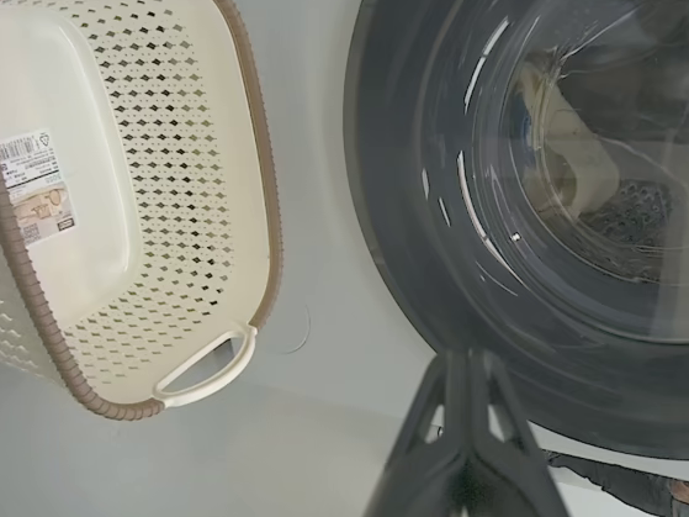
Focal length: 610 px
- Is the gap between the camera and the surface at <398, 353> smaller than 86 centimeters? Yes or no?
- yes
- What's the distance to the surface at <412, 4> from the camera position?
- 40.3 centimeters
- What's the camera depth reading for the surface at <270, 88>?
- 51.5 centimeters
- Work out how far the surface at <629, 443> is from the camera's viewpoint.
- 45.0 centimeters
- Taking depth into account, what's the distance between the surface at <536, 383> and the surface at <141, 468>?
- 42.4 centimeters
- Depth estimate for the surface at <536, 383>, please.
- 47.6 centimeters
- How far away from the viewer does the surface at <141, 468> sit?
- 66.2 centimeters
